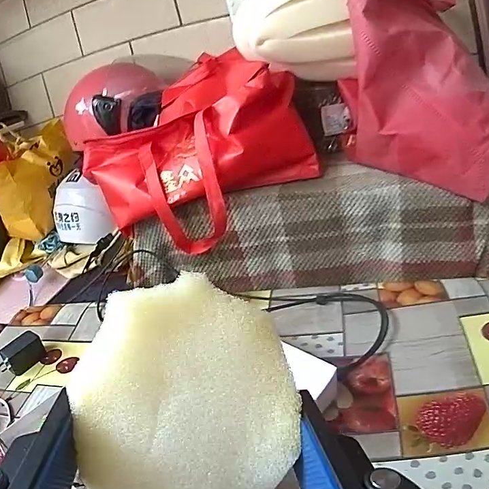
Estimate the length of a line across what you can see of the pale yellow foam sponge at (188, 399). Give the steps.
True span ≈ 5.9 cm
Edge pixels: (73, 415), (294, 386)
Span in pixels = √((294 − 73)² + (415 − 386)²) = 223 px
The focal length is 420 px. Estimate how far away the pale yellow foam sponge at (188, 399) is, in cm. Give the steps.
Distance from the camera = focal length × true span ÷ span in pixels = 420 × 5.9 ÷ 223 = 11.1 cm
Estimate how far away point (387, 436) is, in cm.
35.9
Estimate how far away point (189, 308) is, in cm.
12.1
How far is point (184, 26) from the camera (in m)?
0.845
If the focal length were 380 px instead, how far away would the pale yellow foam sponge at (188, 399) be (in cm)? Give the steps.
Distance from the camera = focal length × true span ÷ span in pixels = 380 × 5.9 ÷ 223 = 10.1 cm
